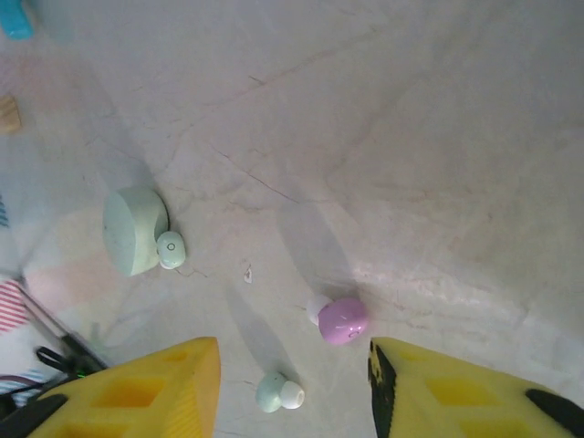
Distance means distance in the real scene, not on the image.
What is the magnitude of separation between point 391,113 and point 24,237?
21.32 inches

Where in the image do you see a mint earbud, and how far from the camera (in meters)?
(278,392), 0.174 meters

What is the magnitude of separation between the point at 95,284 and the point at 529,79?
1.191ft

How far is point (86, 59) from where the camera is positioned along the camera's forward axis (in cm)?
24.1

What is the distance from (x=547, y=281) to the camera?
0.098 m

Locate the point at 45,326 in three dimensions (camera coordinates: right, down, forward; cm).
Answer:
(-36.4, 15.9, 53.2)

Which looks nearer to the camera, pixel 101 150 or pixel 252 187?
pixel 252 187

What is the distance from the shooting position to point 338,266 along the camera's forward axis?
0.472 ft

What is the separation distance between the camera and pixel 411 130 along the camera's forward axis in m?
0.112

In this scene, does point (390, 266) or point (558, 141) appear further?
point (390, 266)

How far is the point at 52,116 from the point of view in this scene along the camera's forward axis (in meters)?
0.306

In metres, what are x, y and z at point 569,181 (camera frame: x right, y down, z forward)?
(0.071, -0.010, 0.089)

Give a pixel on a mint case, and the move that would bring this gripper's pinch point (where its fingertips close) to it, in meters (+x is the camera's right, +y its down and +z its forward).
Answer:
[135, 230], offset (-0.087, -0.029, 0.108)

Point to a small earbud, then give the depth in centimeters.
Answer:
[171, 249], 20.6 centimeters

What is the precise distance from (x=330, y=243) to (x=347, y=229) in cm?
1.0

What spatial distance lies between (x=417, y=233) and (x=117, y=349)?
32.9cm

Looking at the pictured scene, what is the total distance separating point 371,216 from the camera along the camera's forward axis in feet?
0.422

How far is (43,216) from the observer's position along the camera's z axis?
1.310 ft

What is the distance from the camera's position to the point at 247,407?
0.215 metres

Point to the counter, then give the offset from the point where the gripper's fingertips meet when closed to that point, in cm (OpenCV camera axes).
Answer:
(411,137), offset (3.7, -6.1, 2.0)

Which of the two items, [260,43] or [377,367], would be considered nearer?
[377,367]

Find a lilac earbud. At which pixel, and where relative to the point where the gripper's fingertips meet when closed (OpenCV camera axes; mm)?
[343, 320], offset (19, 3, 42)
